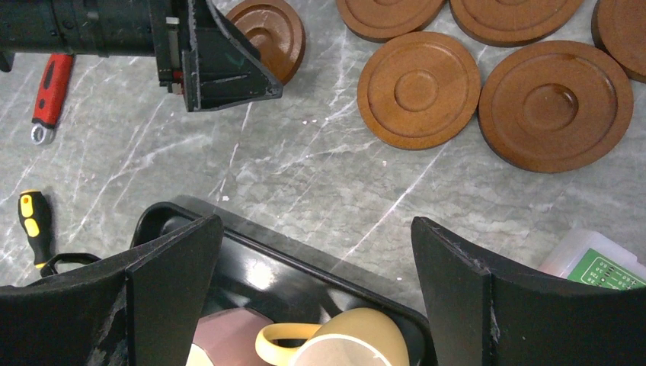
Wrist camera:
> camera to the yellow-handled screwdriver @ [33, 221] longer than camera to the yellow cup @ [366, 332]?
a. No
b. Yes
b
> Give the depth of the black tray @ [252, 252] relative to the camera.
a. 23.2 cm
b. 53.0 cm
c. 15.4 cm
d. 35.1 cm
d
> What's the distance from my viewpoint to the pink cup @ [229, 332]?
a. 64.7 cm
b. 17.1 cm
c. 41.5 cm
d. 26.6 cm
d
